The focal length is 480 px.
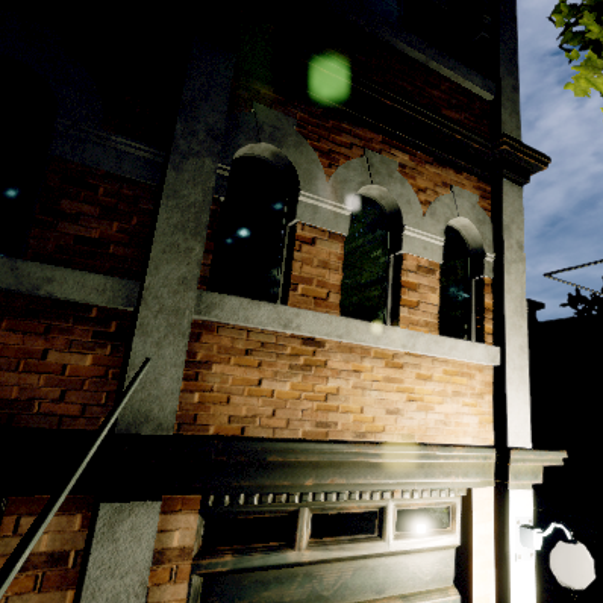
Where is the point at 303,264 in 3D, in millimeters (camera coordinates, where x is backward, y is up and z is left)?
(-3523, 276, -32)

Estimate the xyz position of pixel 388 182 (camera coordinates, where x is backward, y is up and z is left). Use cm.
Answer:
(-397, 101, -74)

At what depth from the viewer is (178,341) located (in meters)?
2.90

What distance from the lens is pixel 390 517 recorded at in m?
3.67

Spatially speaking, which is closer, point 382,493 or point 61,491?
point 61,491

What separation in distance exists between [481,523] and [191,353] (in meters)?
2.71

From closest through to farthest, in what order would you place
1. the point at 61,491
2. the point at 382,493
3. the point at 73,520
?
1. the point at 61,491
2. the point at 73,520
3. the point at 382,493

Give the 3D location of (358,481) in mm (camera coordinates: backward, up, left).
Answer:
(-3387, -1226, -408)

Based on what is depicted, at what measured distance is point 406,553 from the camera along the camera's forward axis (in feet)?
12.3

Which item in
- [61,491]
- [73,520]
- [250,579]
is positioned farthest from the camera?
[250,579]

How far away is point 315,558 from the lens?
3.37m

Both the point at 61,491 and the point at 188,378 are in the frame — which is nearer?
the point at 61,491

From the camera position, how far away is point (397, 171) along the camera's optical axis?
160 inches

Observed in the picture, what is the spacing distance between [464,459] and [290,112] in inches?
117

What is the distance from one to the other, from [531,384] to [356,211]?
22.9 metres

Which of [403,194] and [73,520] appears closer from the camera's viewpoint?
[73,520]

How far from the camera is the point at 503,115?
15.3ft

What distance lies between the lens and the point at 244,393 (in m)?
3.19

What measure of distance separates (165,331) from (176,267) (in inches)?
14.8

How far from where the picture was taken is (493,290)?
14.3 ft

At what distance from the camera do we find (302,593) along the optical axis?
3.37 metres

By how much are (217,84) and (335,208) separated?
1.18 m

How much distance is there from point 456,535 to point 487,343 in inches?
63.4
